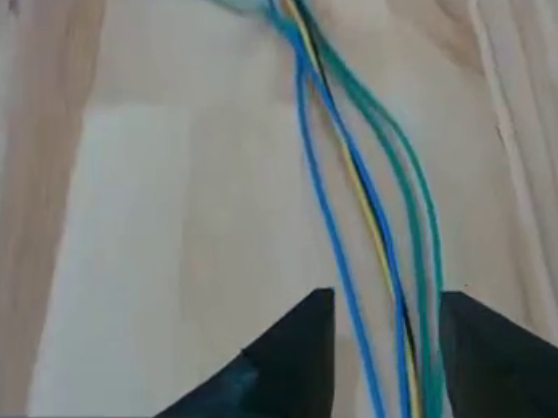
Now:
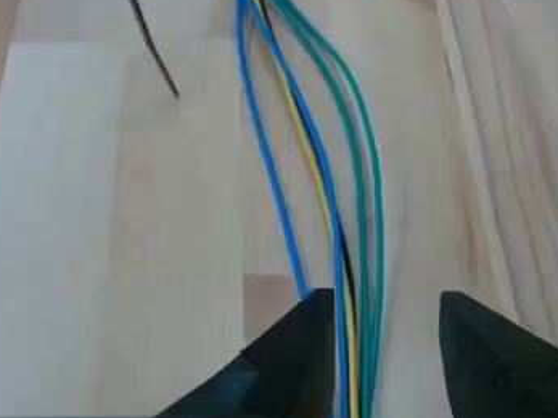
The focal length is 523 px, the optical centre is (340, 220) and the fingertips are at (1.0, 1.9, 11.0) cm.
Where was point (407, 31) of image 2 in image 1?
[458, 96]
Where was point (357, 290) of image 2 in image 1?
[417, 341]
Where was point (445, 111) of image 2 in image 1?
[497, 174]
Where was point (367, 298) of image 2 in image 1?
[427, 350]
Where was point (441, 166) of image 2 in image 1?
[495, 227]
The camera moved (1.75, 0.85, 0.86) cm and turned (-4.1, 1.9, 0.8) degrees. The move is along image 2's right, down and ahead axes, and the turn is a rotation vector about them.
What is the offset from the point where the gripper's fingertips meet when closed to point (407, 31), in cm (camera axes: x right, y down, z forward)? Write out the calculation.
Same point in image 1: (458, 96)
Lens distortion: small
With the camera's turn undone = (458, 96) rotated by (4.1, -1.9, -0.8) degrees = (440, 55)
Disparity in x = 440 - 407 = 33 px
Pixels from centre = 440 - 340 = 100 px
Depth = (focal length · move right - pixels from centre · move ahead) / disparity = (523 · 1.75 - 100 · 0.86) / 33 = (915.25 - 86) / 33 = 829.25 / 33 = 25.1 cm
Right of the camera = (x - centre x) · depth / focal length = (407 - 340) · 25.1 / 523 = 3.2 cm
Down from the camera = (y - centre y) · depth / focal length = (31 - 220) · 25.1 / 523 = -9.1 cm
From the fingertips = (right, down, depth) - fingertips = (3.2, -9.1, 25.1) - (1.0, 1.9, 11.0) = (2.2, -11.0, 14.1) cm
Between the fingers? no
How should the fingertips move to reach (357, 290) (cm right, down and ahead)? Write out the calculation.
Same point in image 1: (417, 341)
Lens distortion: small
With the camera's turn undone = (417, 341) rotated by (4.1, -1.9, -0.8) degrees = (400, 301)
Disparity in x = 400 - 357 = 43 px
Pixels from centre = 400 - 340 = 60 px
Depth = (focal length · move right - pixels from centre · move ahead) / disparity = (523 · 1.75 - 60 · 0.86) / 43 = (915.25 - 51.6) / 43 = 863.65 / 43 = 20.1 cm
Right of the camera = (x - centre x) · depth / focal length = (357 - 340) · 20.1 / 523 = 0.7 cm
Down from the camera = (y - centre y) · depth / focal length = (290 - 220) · 20.1 / 523 = 2.7 cm
From the fingertips = (right, down, depth) - fingertips = (0.7, 2.7, 20.1) - (1.0, 1.9, 11.0) = (-0.3, 0.8, 9.1) cm
Between the fingers? no
